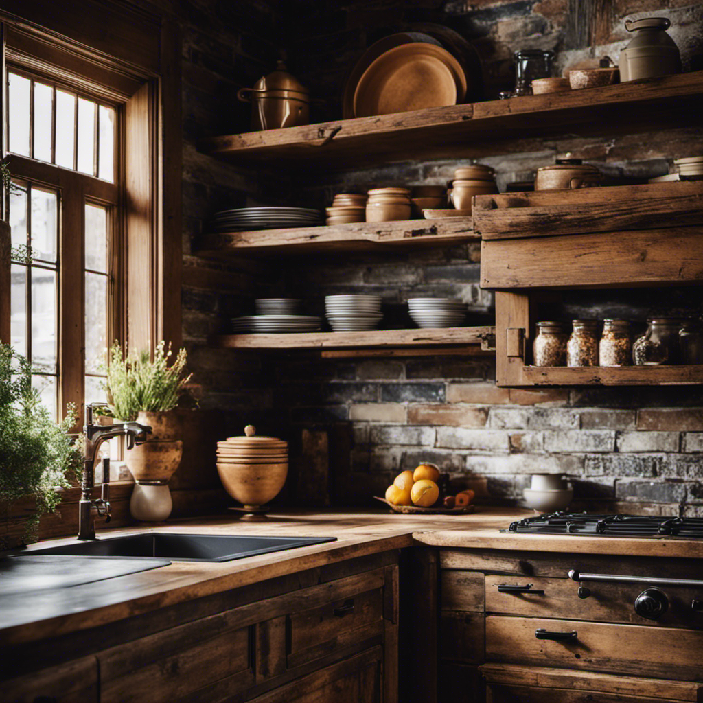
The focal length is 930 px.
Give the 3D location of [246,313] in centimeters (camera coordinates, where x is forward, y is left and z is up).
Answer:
(383, 43, 16)

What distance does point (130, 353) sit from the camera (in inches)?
130

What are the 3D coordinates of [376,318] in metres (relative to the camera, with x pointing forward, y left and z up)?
(3.53, -0.10, 0.12)

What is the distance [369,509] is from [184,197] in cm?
138

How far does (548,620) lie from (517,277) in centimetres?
111

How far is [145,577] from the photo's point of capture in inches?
77.9

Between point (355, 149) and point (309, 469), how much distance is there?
127cm

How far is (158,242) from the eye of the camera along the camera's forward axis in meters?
3.38

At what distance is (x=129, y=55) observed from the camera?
324 cm

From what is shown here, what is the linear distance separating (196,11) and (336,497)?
1983 mm

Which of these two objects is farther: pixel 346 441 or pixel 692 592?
pixel 346 441

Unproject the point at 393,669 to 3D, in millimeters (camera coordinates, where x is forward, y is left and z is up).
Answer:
(2732, -122, -933)

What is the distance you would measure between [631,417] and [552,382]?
0.49 metres

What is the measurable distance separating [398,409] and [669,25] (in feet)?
5.62

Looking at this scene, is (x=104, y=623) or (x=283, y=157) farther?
(x=283, y=157)

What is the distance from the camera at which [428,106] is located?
3607mm

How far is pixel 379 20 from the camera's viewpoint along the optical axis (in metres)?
3.85

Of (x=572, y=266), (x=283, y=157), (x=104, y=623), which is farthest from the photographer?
(x=283, y=157)

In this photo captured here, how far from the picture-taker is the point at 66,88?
3.12 meters

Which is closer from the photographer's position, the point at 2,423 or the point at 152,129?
the point at 2,423

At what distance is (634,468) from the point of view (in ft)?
11.0

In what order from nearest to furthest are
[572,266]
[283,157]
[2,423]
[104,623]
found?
[104,623] → [2,423] → [572,266] → [283,157]

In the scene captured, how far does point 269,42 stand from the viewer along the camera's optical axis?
3986 millimetres
